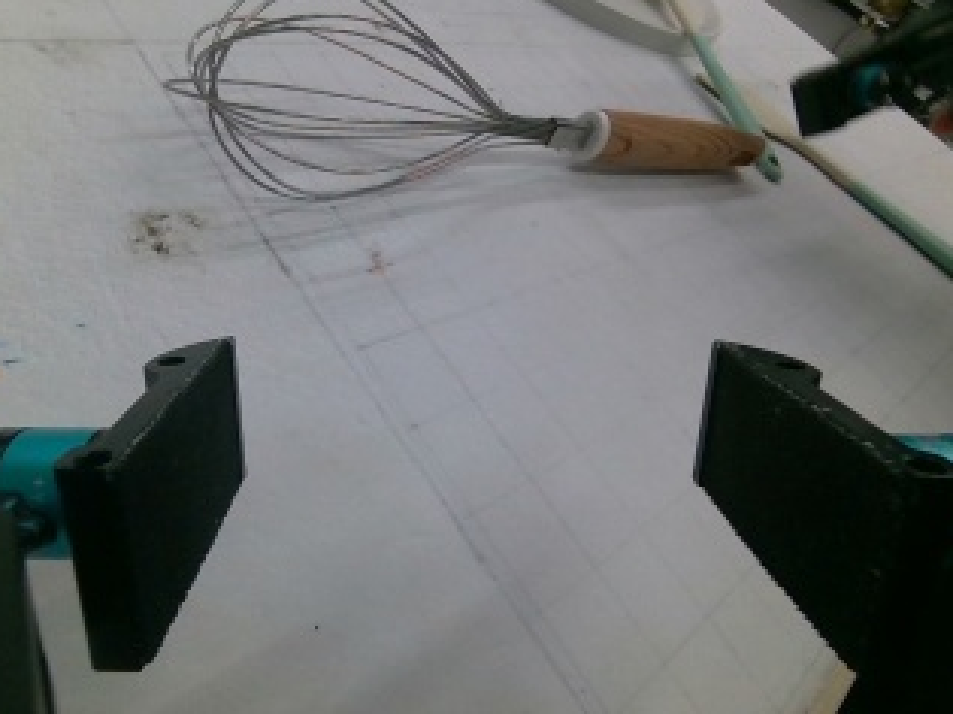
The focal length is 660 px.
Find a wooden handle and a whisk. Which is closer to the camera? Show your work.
Wooden handle: at (645, 140), depth ≈ 26.2 cm
Whisk: at (325, 143), depth ≈ 20.8 cm
Depths: 20.8 < 26.2
Answer: whisk
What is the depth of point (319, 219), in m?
0.186
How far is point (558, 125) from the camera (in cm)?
24.8
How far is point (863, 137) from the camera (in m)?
0.449
